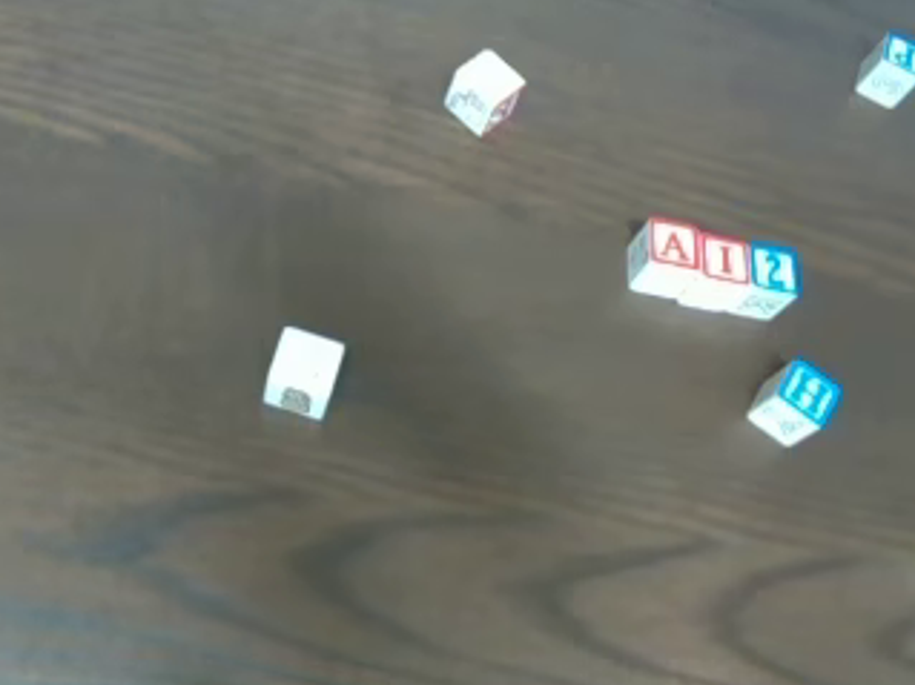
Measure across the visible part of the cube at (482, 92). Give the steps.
Real size ≈ 4.0 cm
Edge pixels: (458, 117), (509, 66)
Size in pixels = √((509 − 458)² + (117 − 66)²) = 72 px
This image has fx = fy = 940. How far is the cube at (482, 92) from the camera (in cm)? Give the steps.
Depth = focal length × real size / size in pixels = 940 × 4.0 / 72 = 52.2 cm
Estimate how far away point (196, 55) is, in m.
0.532
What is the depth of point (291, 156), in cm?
51.9
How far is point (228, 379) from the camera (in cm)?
46.5
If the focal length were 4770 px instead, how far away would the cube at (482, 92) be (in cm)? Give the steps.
Depth = focal length × real size / size in pixels = 4770 × 4.0 / 72 = 265.0 cm
